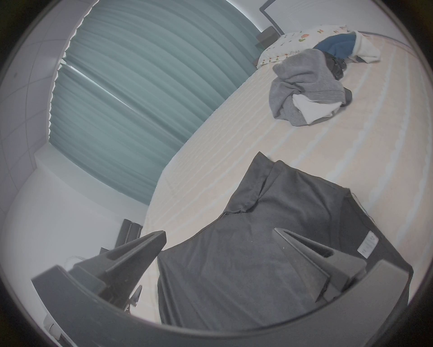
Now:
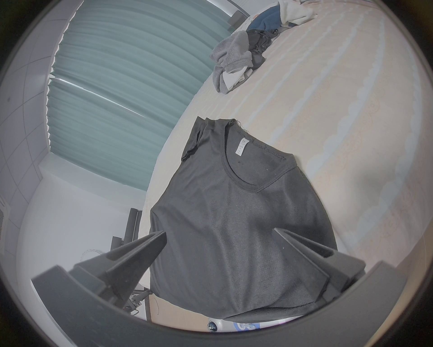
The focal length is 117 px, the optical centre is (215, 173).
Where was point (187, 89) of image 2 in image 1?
[206, 102]
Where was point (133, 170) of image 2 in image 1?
[133, 179]
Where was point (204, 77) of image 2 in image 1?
[225, 93]
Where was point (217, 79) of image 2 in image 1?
[281, 100]
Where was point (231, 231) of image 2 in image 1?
out of view
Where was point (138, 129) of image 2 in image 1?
[145, 137]
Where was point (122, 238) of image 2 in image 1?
[112, 251]
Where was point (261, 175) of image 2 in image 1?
out of view
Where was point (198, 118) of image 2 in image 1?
[260, 155]
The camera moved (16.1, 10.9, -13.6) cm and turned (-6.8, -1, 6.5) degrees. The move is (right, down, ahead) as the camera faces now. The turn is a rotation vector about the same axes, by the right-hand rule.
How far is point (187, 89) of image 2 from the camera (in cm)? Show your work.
Match in image 1: (206, 102)
Lens distortion: too large to triangulate
Depth by eye ~ 127.3 cm
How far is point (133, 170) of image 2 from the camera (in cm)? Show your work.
Match in image 1: (133, 179)
Lens distortion: too large to triangulate
Depth by eye ~ 203.0 cm
